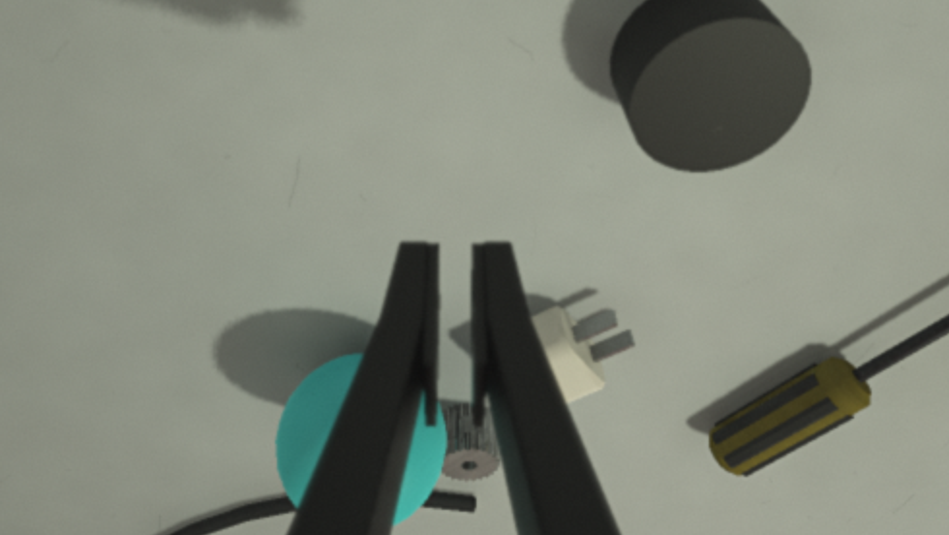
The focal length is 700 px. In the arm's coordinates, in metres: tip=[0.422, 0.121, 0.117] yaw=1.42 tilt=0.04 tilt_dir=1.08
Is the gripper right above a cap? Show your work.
Cap: pixel (707, 76)
Going straight down, the gripper lands at: (447, 74)
Gap right in the picture ≈ 0.060 m
Gap up in the picture ≈ 0.012 m
Picture right, in the arm's axes = (cos(yaw), sin(yaw)) = (cos(1.42), sin(1.42)) = (0.150, 0.989)
Picture up, in the arm's axes = (-sin(yaw), cos(yaw)) = (-0.989, 0.150)
Move = gap right × picture right + gap up × picture up = 0.060 × (0.150, 0.989) + 0.012 × (-0.989, 0.150) = (-0.003, 0.061) m
New position = tip + move = (0.422, 0.121) + (-0.003, 0.061) = (0.419, 0.182) m
Length of the move = √((-0.003)² + 0.061²) = 0.061 m
Lined up (within 0.02 m)? 0.061 ≥ 0.02, so no
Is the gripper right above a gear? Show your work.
Gear: pixel (469, 444)
Going straight down, the gripper lands at: (447, 74)
Gap right in the picture ≈ 0.008 m
Gap up in the picture ≈ -0.145 m
Picture right, in the arm's axes = (cos(yaw), sin(yaw)) = (cos(1.42), sin(1.42)) = (0.150, 0.989)
Picture up, in the arm's axes = (-sin(yaw), cos(yaw)) = (-0.989, 0.150)
Move = gap right × picture right + gap up × picture up = 0.008 × (0.150, 0.989) + (-0.145) × (-0.989, 0.150) = (0.145, -0.014) m
New position = tip + move = (0.422, 0.121) + (0.145, -0.014) = (0.567, 0.107) m
Length of the move = √(0.145² + (-0.014)²) = 0.146 m
Lined up (within 0.02 m)? 0.146 ≥ 0.02, so no
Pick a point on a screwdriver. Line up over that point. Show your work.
Screwdriver: pixel (820, 398)
Going straight down, the gripper lands at: (447, 74)
Gap right in the picture ≈ 0.133 m
Gap up in the picture ≈ -0.124 m
Picture right, in the arm's axes = (cos(yaw), sin(yaw)) = (cos(1.42), sin(1.42)) = (0.150, 0.989)
Picture up, in the arm's axes = (-sin(yaw), cos(yaw)) = (-0.989, 0.150)
Move = gap right × picture right + gap up × picture up = 0.133 × (0.150, 0.989) + (-0.124) × (-0.989, 0.150) = (0.143, 0.113) m
New position = tip + move = (0.422, 0.121) + (0.143, 0.113) = (0.565, 0.234) m
Length of the move = √(0.143² + 0.113²) = 0.182 m
Lined up already (within 0.02 m)? 0.182 ≥ 0.02, so no
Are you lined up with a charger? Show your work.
Charger: pixel (578, 353)
Going straight down, the gripper lands at: (447, 74)
Gap right in the picture ≈ 0.043 m
Gap up in the picture ≈ -0.094 m
Picture right, in the arm's axes = (cos(yaw), sin(yaw)) = (cos(1.42), sin(1.42)) = (0.150, 0.989)
Picture up, in the arm's axes = (-sin(yaw), cos(yaw)) = (-0.989, 0.150)
Move = gap right × picture right + gap up × picture up = 0.043 × (0.150, 0.989) + (-0.094) × (-0.989, 0.150) = (0.099, 0.028) m
New position = tip + move = (0.422, 0.121) + (0.099, 0.028) = (0.521, 0.149) m
Length of the move = √(0.099² + 0.028²) = 0.103 m
Lined up (within 0.02 m)? 0.103 ≥ 0.02, so no
